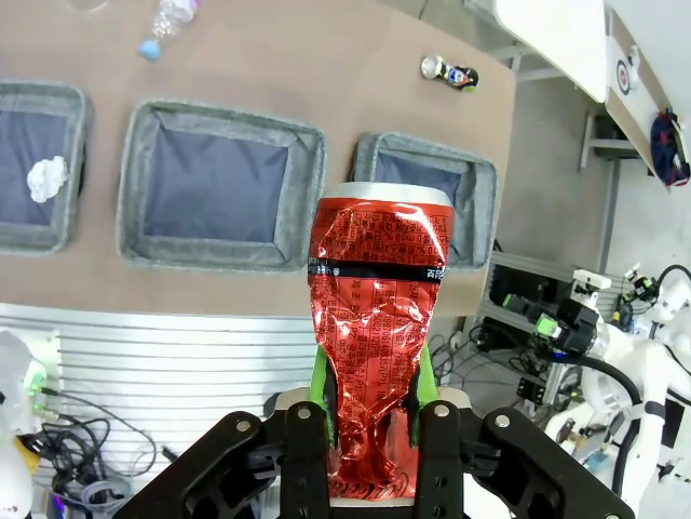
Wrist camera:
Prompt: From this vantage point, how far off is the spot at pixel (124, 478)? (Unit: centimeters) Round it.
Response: 70

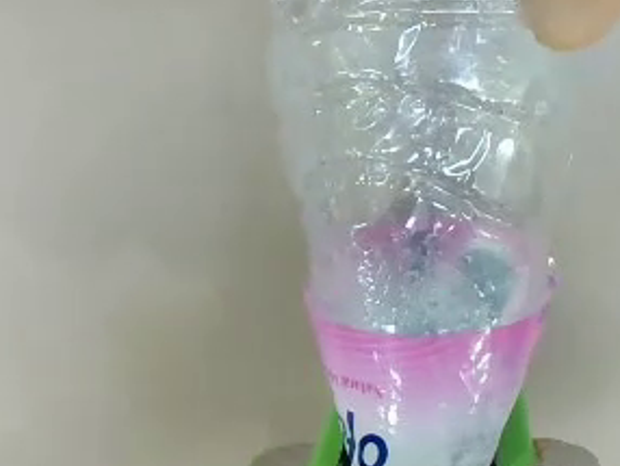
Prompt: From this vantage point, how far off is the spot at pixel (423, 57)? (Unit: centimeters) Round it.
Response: 12

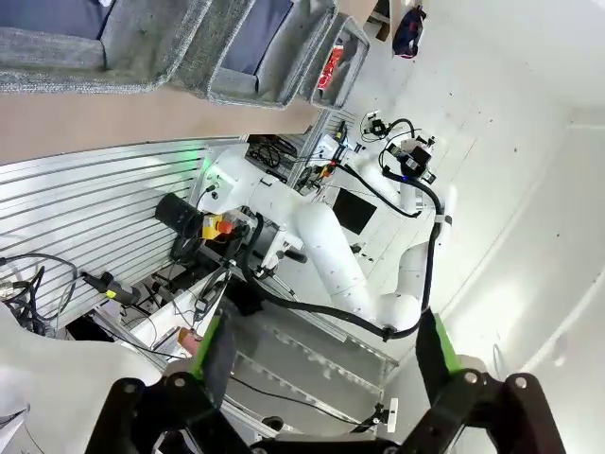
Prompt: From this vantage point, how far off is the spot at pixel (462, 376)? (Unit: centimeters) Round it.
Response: 9

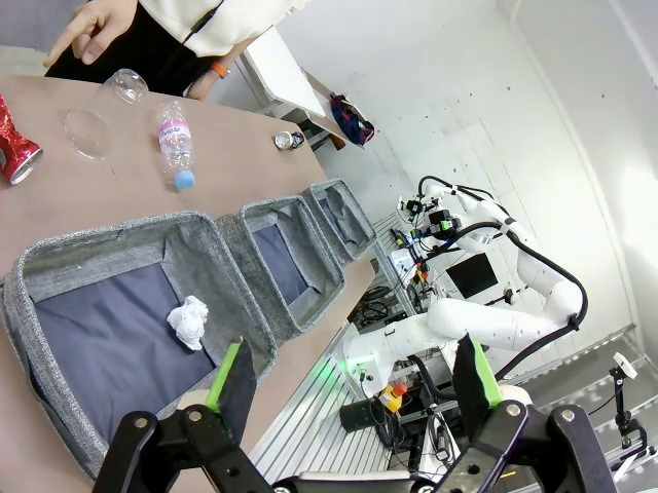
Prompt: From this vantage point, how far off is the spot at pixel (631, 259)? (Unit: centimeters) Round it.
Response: 287

